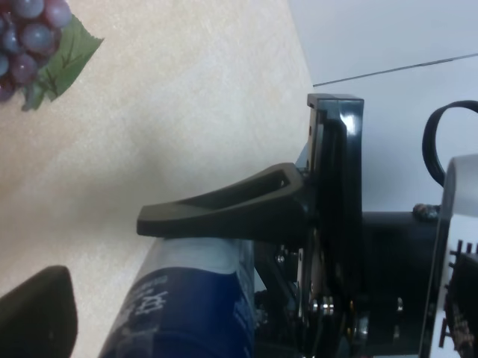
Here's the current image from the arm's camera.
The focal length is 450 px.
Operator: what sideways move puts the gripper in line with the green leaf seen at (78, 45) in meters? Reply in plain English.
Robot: Roughly 0.106 metres left for the green leaf seen at (78, 45).
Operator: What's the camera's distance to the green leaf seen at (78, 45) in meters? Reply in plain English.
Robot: The depth is 0.289 metres.
